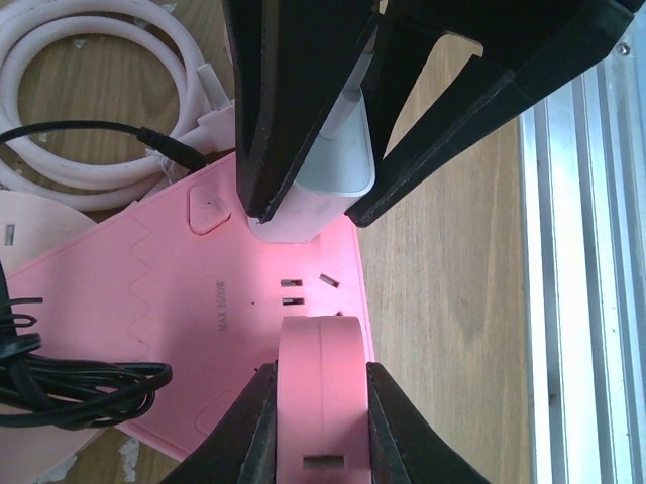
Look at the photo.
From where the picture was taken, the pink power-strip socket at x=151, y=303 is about twelve centimetres away.
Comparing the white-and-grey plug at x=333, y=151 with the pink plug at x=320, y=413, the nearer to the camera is the pink plug.
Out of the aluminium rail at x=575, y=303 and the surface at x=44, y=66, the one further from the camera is the aluminium rail at x=575, y=303.
